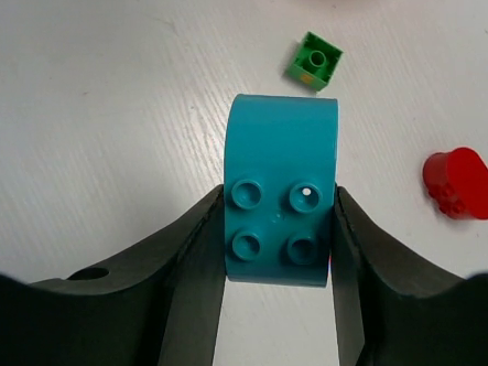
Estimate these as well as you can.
(1) Tell me the distance from the camera to the small green square brick. (Unit: mm)
Solution: 335 mm.
(2) For a 20 mm opening, is the small green square brick narrow enough?
Solution: Nope.
